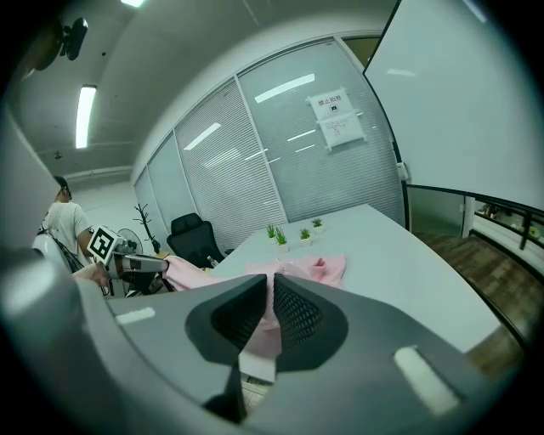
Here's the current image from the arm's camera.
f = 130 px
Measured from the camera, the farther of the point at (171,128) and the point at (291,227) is the point at (171,128).
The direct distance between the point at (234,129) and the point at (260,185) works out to 62.9 centimeters.
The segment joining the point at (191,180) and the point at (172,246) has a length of 83.3 centimeters.
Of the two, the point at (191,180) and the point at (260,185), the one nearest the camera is the point at (260,185).
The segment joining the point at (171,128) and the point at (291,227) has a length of 209.5 centimeters.
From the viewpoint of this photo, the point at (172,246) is 113.8 centimeters away.
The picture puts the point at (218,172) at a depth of 129.1 centimeters.
